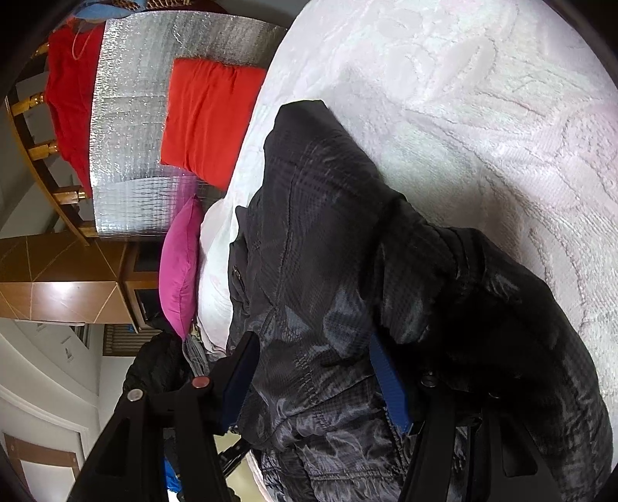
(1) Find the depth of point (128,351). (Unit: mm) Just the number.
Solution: 3520
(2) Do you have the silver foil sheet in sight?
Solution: yes
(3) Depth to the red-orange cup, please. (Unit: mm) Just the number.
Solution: not in frame
